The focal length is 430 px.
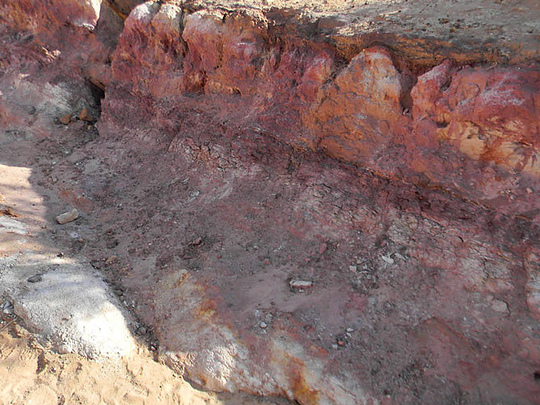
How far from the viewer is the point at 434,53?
118 inches

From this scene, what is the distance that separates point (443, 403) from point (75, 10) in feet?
18.6

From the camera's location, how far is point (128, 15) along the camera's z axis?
4.80m

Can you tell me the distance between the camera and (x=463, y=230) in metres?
2.99

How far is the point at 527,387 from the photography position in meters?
2.67

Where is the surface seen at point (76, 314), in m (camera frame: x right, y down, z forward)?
(-1.37, 0.79, 2.99)

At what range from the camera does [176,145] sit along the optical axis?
14.6 feet

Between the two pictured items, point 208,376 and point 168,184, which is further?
point 168,184

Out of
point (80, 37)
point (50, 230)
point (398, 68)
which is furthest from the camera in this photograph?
point (80, 37)

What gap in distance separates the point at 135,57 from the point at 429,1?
10.3 ft

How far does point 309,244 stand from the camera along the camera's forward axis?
11.4 ft

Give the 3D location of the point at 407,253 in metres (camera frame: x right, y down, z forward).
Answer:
(0.96, 0.35, 3.15)

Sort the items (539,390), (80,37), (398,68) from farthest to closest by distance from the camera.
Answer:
(80,37), (398,68), (539,390)

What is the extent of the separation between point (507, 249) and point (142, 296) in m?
2.57

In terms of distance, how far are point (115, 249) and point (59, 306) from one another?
83 centimetres

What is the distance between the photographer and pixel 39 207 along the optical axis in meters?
4.11

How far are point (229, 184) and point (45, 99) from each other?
3.13 meters

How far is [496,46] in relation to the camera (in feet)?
9.19

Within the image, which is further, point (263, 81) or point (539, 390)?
point (263, 81)

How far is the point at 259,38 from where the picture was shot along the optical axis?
3.88m

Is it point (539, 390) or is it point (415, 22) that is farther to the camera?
point (415, 22)

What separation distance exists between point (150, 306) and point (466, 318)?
218 centimetres

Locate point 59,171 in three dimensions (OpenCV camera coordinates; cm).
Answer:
(-238, -35, 468)
